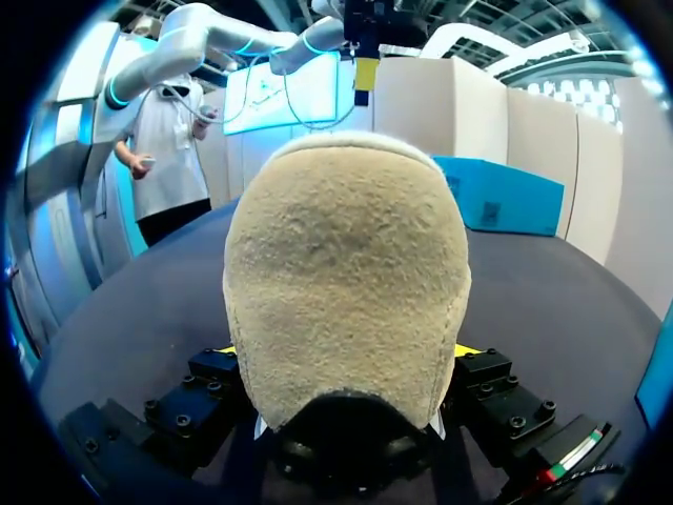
Estimate how far the point at column 456, row 94 lies from the point at column 361, row 299 in the physical scene. Answer in a sentence.
Measured in 3D, the distance from the point at column 361, row 299 to the point at column 456, row 94 is 1.94 m.

From the camera's point of view, is the point at column 305, row 71 or the point at column 361, row 299 farther away? Answer in a sentence.
Comparing how far the point at column 361, row 299 and the point at column 305, row 71 are from the camera, the farther is the point at column 305, row 71.

Give me the range from the camera to the point at column 456, row 94. Answer in a sentence.
The distance between the lens and the point at column 456, row 94 is 1.23 m.

depth of the point at column 335, row 78
Answer in a sentence.
The depth of the point at column 335, row 78 is 1.31 m.

Between the point at column 410, row 343 and the point at column 215, row 204, what's closest to the camera? Answer in a sentence.
Between the point at column 410, row 343 and the point at column 215, row 204, the lens is nearest to the point at column 410, row 343.

Camera-to-point at column 250, row 144 range? Answer in a sentence.
The z-distance from the camera to the point at column 250, row 144 is 1.63 m.

